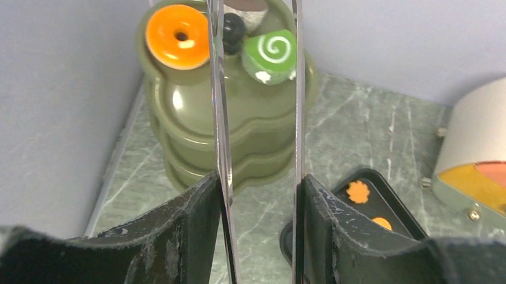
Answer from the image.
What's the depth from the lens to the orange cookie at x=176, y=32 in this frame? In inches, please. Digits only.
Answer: 11.9
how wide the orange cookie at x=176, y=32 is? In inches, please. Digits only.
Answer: 2.4
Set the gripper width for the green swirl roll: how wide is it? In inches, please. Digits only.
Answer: 2.3
